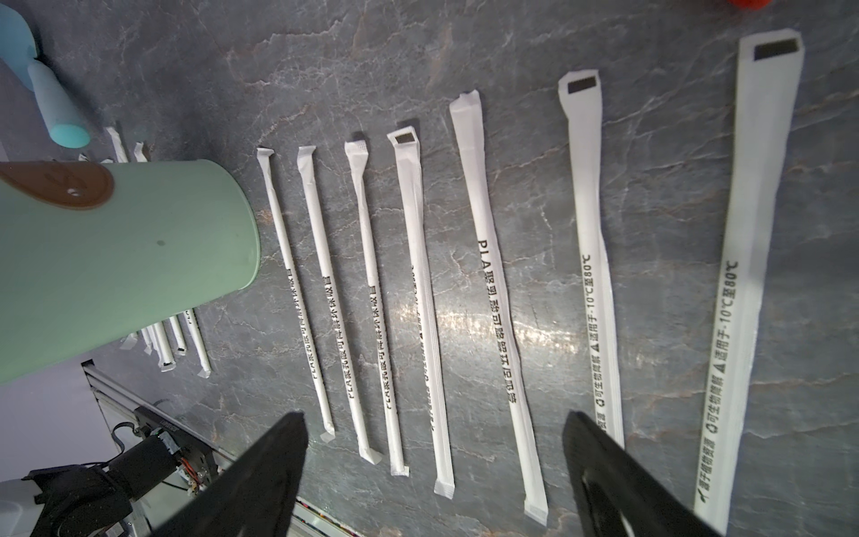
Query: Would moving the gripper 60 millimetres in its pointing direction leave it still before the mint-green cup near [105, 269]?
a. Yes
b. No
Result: a. Yes
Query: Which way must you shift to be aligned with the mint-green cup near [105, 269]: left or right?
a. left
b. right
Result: a. left
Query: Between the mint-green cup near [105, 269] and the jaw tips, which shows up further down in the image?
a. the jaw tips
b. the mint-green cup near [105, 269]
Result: a. the jaw tips
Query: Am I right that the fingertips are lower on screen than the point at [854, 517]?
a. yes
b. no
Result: b. no
